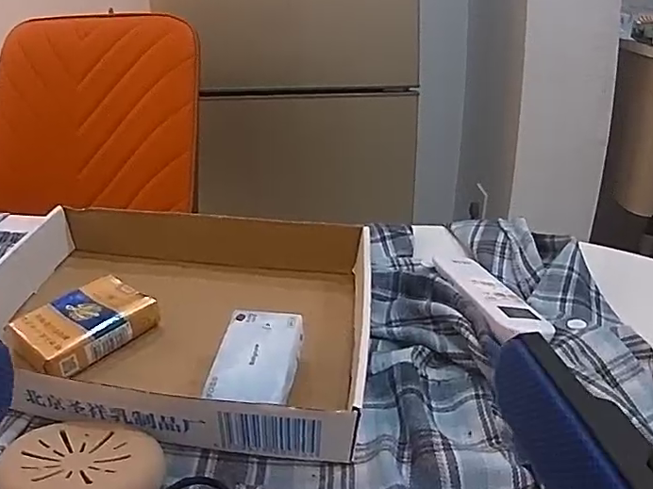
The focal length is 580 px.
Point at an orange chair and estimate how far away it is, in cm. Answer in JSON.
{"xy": [96, 118], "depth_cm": 73.2}
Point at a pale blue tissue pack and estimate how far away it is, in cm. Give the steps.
Pixel: (257, 355)
Opposite edges: (217, 353), (298, 361)
Size in the image = √((298 − 217)² + (361 − 353)²) = 81 px
Actual size ≈ 4.4 cm
Depth = focal length × actual size / size in the image = 580 × 4.4 / 81 = 31.5 cm
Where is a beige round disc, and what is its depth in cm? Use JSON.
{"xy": [79, 471], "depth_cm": 22.9}
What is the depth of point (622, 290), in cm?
38.4
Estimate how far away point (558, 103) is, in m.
1.16
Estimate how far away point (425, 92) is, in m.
1.64
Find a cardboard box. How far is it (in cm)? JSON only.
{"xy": [332, 429], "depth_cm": 25.0}
